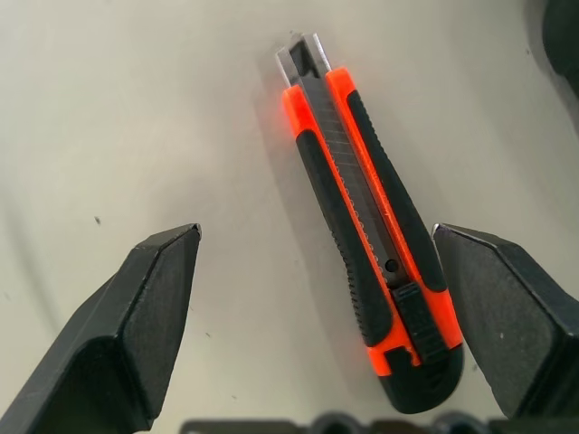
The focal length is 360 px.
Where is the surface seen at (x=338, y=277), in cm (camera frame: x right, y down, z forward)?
(1.8, 2.1, 12.8)

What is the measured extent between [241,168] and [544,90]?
0.391 ft

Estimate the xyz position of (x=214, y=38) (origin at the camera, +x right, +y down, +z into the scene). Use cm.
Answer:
(-2.7, -6.6, 12.8)

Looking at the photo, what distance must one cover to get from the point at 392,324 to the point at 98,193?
0.362ft

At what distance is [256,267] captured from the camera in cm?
12.6

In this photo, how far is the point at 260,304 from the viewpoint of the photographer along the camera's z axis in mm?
125

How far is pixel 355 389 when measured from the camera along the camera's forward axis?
0.13 m

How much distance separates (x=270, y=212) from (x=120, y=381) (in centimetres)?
7.5

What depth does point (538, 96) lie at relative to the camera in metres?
0.13

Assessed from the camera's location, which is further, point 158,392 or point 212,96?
point 212,96

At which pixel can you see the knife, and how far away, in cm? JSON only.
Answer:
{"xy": [367, 226], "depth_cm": 12.2}

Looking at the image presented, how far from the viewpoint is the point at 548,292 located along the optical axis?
65mm

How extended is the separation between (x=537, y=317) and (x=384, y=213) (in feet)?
0.21

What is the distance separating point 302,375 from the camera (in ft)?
0.41

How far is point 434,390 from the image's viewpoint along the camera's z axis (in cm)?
12.1

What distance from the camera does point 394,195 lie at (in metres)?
0.12

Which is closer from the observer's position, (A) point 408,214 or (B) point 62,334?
(B) point 62,334
